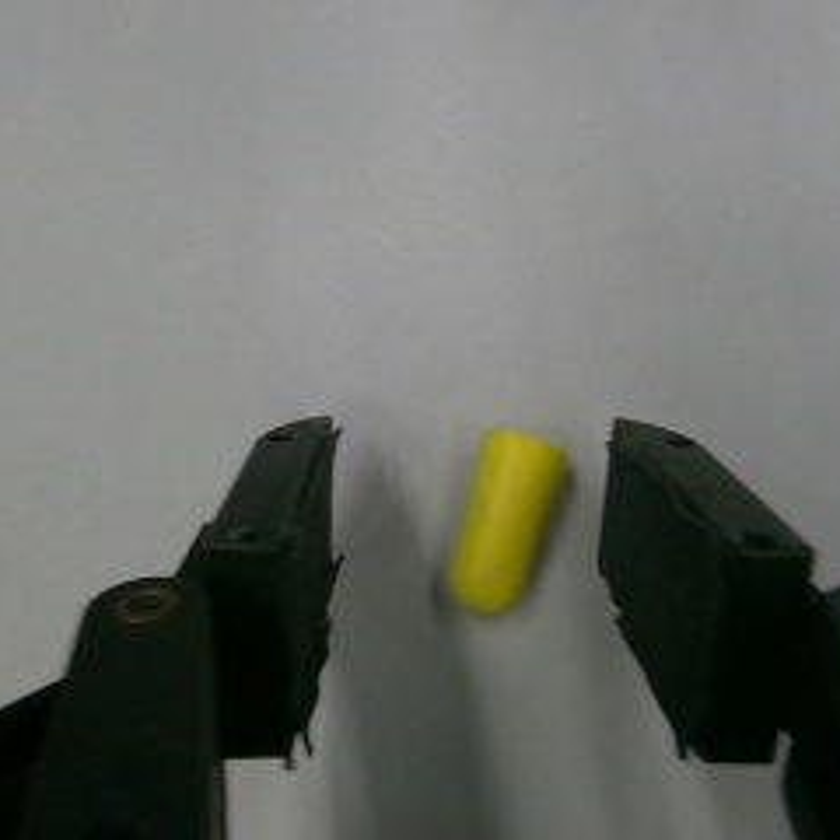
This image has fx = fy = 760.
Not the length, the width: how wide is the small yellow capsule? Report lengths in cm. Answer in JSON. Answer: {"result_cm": 1.0}
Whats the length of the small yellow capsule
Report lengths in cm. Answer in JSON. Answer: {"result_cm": 2.5}
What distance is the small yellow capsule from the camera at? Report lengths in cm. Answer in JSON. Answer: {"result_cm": 10.4}
